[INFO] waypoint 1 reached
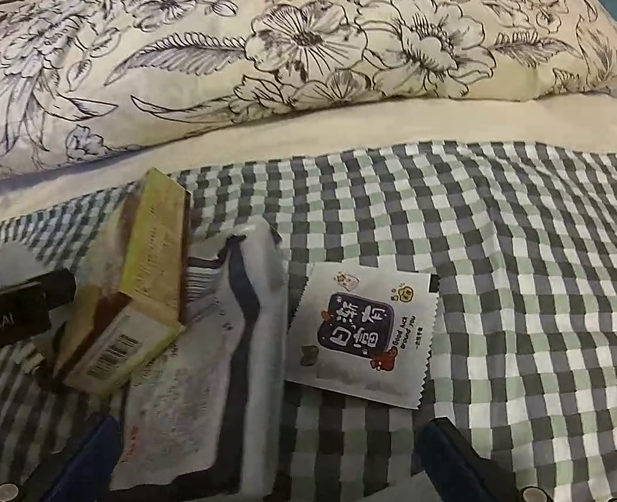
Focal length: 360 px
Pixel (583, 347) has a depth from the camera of 132 mm.
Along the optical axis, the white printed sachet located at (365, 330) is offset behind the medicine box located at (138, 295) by 35 mm.
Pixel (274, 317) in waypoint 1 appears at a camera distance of 115 mm.
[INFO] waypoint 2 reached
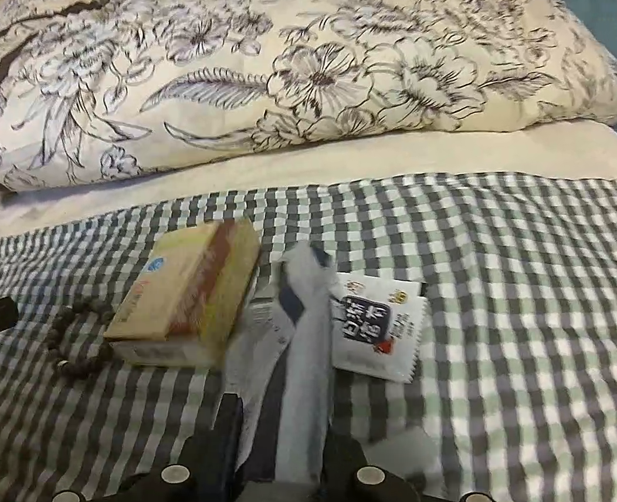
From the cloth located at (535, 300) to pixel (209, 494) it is 215 mm.
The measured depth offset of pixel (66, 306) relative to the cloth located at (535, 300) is 62 mm.
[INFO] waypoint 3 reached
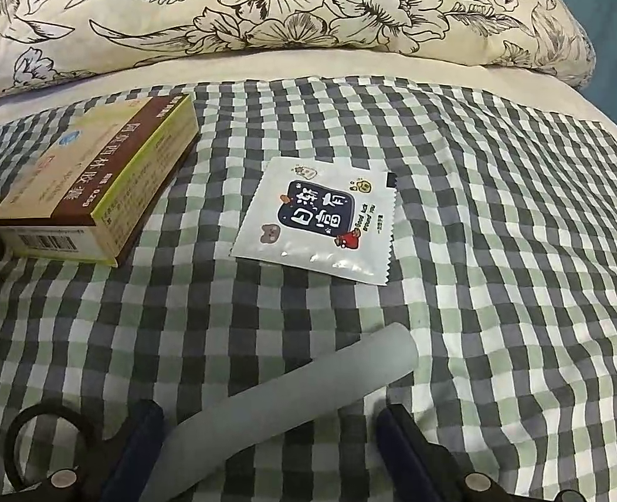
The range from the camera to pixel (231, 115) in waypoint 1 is 314 mm.
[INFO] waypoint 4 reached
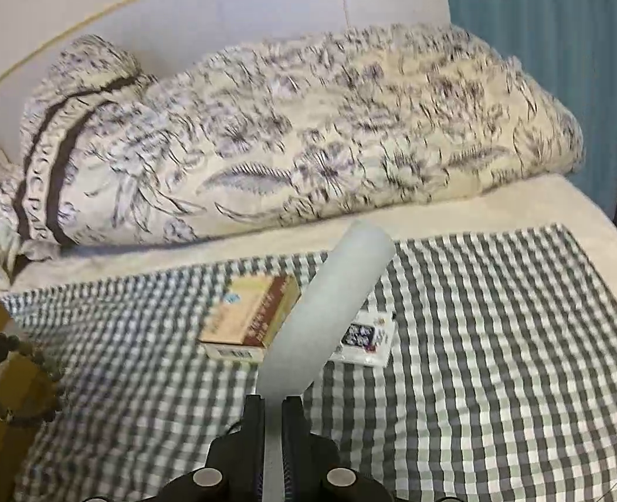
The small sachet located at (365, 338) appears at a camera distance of 339 mm.
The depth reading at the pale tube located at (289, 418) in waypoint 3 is 101 mm.
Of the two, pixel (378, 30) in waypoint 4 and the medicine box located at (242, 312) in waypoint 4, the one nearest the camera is the medicine box located at (242, 312) in waypoint 4.
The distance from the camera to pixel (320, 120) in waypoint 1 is 312 mm.
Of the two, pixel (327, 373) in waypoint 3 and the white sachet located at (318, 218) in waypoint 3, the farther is the white sachet located at (318, 218) in waypoint 3.
